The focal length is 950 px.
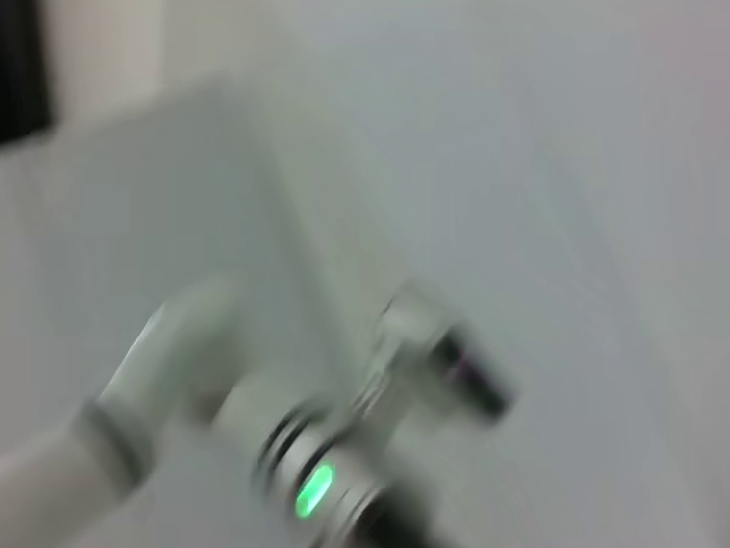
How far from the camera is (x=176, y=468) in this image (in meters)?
1.438

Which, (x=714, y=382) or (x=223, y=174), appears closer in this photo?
(x=714, y=382)

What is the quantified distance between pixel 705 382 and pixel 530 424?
0.863ft

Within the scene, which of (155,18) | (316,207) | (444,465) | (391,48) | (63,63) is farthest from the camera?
(63,63)

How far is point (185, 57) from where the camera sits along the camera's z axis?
5.707ft

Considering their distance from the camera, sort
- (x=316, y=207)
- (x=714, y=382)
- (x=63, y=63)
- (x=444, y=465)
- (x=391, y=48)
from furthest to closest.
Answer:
(x=63, y=63), (x=316, y=207), (x=444, y=465), (x=391, y=48), (x=714, y=382)

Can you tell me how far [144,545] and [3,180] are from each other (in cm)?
61.7

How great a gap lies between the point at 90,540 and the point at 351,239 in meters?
0.595

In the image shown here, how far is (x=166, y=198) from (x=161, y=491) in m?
0.467

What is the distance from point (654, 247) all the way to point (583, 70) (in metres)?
0.135

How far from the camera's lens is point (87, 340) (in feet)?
4.838

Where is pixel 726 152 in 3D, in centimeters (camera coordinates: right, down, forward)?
(22.0, -7.4, 59.7)

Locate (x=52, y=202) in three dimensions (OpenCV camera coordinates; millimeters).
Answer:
(-497, -113, 1525)

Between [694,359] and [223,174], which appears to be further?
[223,174]

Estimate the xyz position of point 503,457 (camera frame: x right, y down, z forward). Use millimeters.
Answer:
(143, 190, 988)

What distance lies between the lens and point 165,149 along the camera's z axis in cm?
156.6

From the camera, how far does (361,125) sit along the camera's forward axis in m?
1.043

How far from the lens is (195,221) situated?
5.054ft

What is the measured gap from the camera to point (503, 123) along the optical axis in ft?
2.630

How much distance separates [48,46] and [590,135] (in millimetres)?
2697

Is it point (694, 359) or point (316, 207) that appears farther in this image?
point (316, 207)

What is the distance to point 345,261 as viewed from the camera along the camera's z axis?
1354 mm

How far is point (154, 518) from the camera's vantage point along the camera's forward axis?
1415 millimetres
